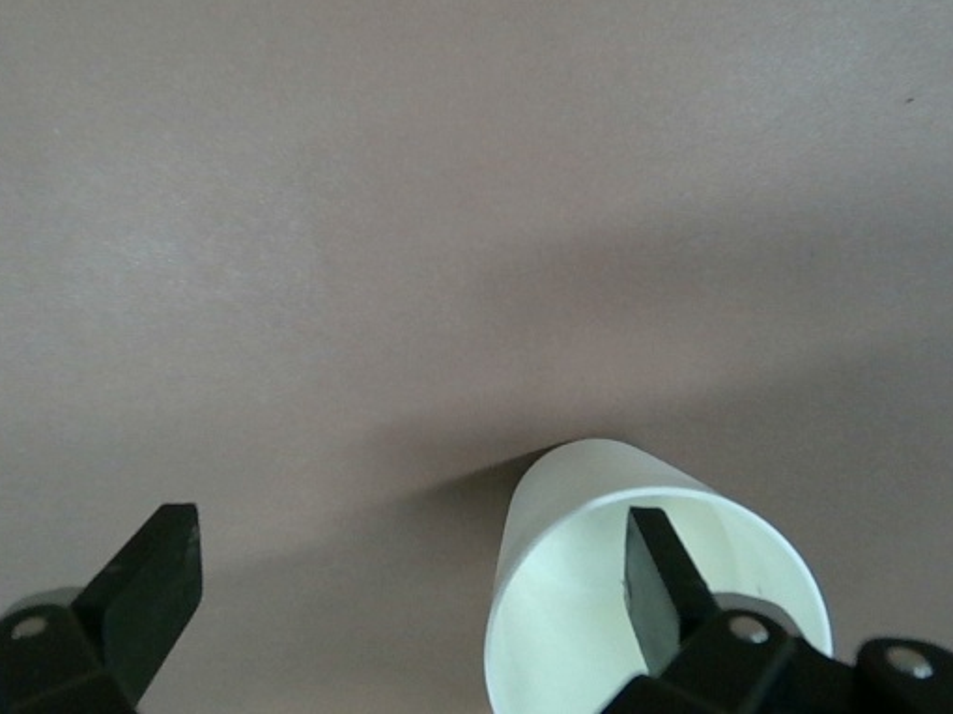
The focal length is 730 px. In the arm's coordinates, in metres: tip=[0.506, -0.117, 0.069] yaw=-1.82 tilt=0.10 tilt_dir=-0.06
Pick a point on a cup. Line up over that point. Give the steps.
Cup: at (570, 546)
Where the gripper would land: (432, 461)
Gap right in the image ≈ 0.046 m
Gap up in the image ≈ -0.030 m
Image right, in the arm's axes = (cos(yaw), sin(yaw)) = (cos(-1.82), sin(-1.82)) = (-0.247, -0.969)
Image up, in the arm's axes = (-sin(yaw), cos(yaw)) = (0.969, -0.247)
Move = gap right · image right + gap up · image up = 0.046 · (-0.247, -0.969) + (-0.030) · (0.969, -0.247) = (-0.040, -0.037) m
Goal = tip + move = (0.506, -0.117) + (-0.040, -0.037) = (0.466, -0.154) m
Distance to move = √((-0.040)² + (-0.037)²) = 0.054 m
Lined up already (within 0.02 m)? 0.054 ≥ 0.02, so no
